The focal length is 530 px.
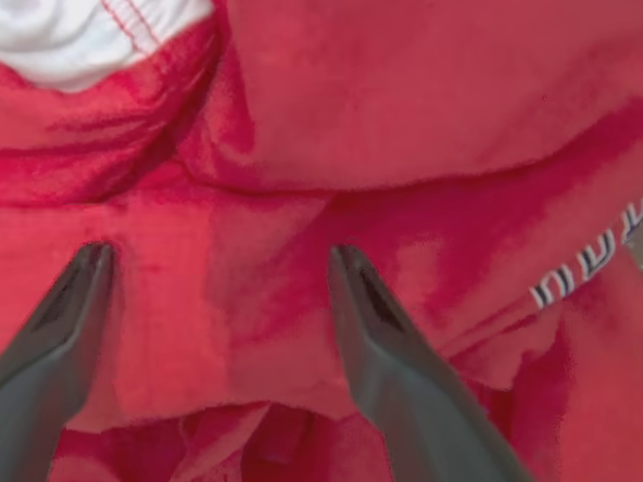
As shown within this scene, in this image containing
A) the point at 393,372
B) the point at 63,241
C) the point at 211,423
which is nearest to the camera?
the point at 393,372

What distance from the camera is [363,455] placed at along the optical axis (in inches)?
5.42

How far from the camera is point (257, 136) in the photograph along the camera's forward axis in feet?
0.337

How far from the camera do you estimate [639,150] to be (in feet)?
0.406

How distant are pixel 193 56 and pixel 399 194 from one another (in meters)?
0.055

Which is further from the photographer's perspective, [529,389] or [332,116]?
[529,389]

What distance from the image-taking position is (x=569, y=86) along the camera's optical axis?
12.0cm

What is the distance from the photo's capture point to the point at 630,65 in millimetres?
122

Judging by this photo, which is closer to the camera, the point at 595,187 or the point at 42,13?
the point at 42,13

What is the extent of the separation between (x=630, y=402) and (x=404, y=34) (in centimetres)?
9.9

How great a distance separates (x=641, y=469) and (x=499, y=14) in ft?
0.359

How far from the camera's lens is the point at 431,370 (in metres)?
0.082

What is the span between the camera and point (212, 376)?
110mm

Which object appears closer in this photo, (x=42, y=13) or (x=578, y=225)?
(x=42, y=13)

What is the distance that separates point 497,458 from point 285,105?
6.8 centimetres

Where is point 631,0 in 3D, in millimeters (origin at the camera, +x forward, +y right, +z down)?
(119, 62, -49)

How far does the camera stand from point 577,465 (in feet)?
0.435

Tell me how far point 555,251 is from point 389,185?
0.121 feet

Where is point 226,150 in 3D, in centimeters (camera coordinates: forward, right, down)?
(10.4, -1.9, -1.8)

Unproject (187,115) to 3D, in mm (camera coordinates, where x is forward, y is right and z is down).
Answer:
(108, -28, -26)

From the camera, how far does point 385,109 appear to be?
11.1cm

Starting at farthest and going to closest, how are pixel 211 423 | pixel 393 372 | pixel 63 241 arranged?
pixel 211 423 > pixel 63 241 > pixel 393 372

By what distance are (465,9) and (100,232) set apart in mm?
88
